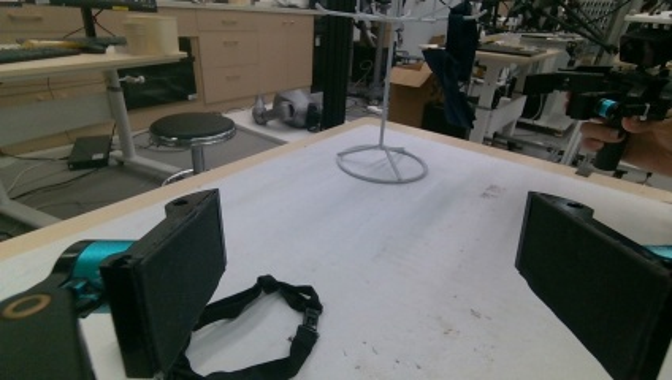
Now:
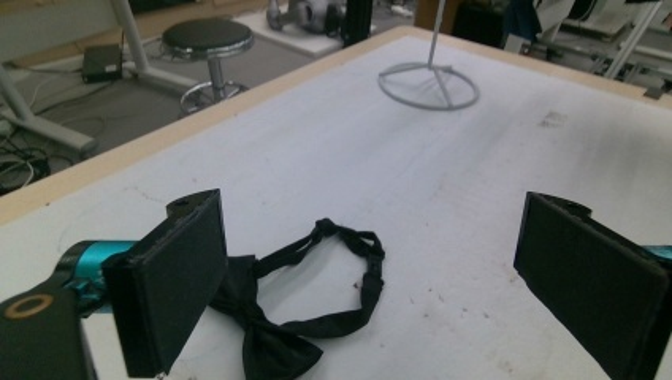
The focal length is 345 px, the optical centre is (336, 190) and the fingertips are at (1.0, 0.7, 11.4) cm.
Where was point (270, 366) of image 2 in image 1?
out of view
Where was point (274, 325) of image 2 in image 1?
[199, 375]
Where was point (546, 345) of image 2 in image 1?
out of view
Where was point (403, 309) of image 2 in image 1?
[335, 361]
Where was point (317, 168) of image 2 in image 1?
[268, 232]
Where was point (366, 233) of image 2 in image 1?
[305, 288]
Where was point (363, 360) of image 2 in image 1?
out of view
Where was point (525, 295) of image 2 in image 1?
[458, 346]
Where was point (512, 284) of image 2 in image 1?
[446, 335]
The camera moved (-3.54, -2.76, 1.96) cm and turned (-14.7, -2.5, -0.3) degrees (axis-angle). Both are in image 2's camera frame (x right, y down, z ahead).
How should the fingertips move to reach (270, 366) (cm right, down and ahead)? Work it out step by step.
In image 1: out of view, so can't triangulate
Depth by eye ≈ 18.5 cm
Right of the camera ≈ -3.6 cm
Down from the camera ≈ 9.6 cm
From the fingertips = (right, down, depth) - fingertips = (-3.6, 9.6, 18.5) - (1.0, 0.7, 11.4) = (-4.6, 8.9, 7.1) cm
Between the fingers? no
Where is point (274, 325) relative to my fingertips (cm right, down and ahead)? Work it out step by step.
In image 1: (199, 375)
Lens distortion: small
With the camera's turn undone = (199, 375) rotated by (14.7, 2.5, 0.3) degrees = (227, 270)
Disparity in y = 270 - 325 = -55 px
Pixels from centre = 270 - 190 = 80 px
Depth = (focal length · move down - pixels from centre · move ahead) / disparity = (345 · (-2.76) - 80 · 1.96) / (-55) = (-952.2 - 156.8) / (-55) = -1109 / (-55) = 20.2 cm
Right of the camera = (x - centre x) · depth / focal length = (274 - 336) · 20.2 / 345 = -3.6 cm
Down from the camera = (y - centre y) · depth / focal length = (325 - 190) · 20.2 / 345 = 7.9 cm
From the fingertips = (right, down, depth) - fingertips = (-3.6, 7.9, 20.2) - (1.0, 0.7, 11.4) = (-4.6, 7.2, 8.8) cm
Between the fingers? no
